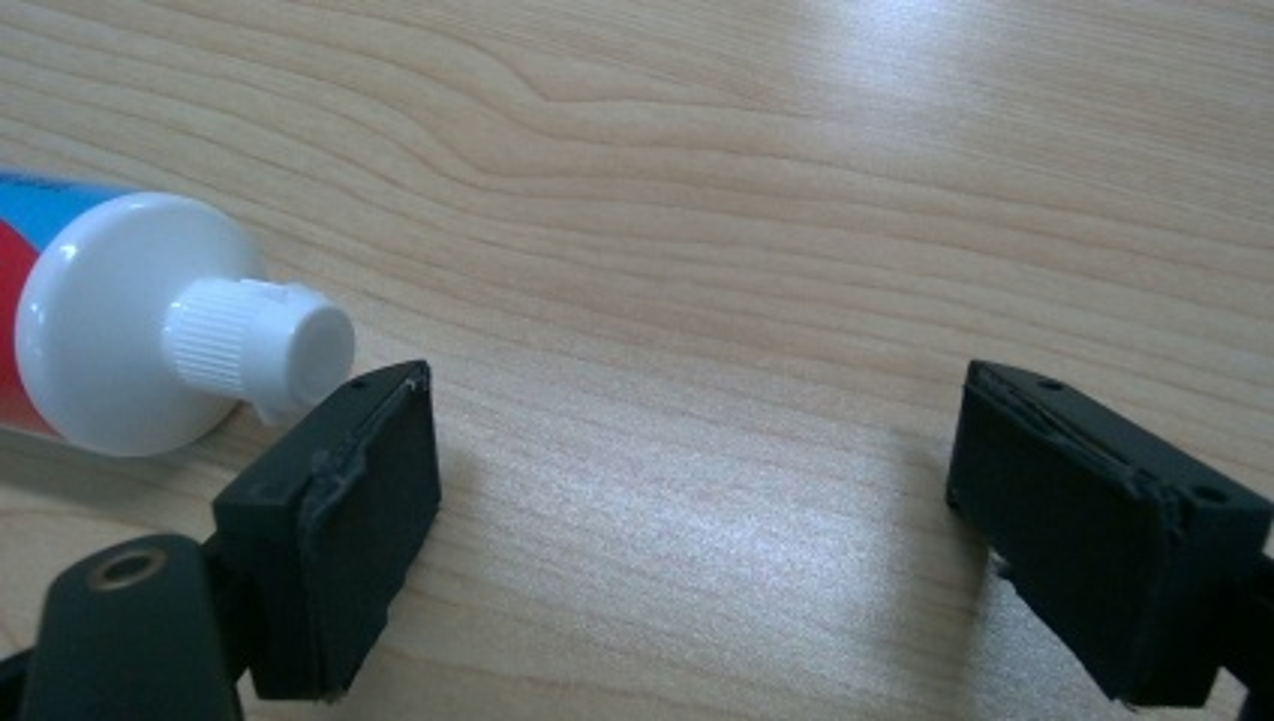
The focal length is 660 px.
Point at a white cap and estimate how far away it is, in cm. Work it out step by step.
Location: (259, 337)
Edges: (166, 351), (353, 351)
Size in pixels = 353 - 166 = 187 px
Physical size ≈ 2.4 cm
Depth = focal length × physical size / size in pixels = 660 × 2.4 / 187 = 8.5 cm
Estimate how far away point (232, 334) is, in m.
0.08
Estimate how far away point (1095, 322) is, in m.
0.12
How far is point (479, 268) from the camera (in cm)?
12.5
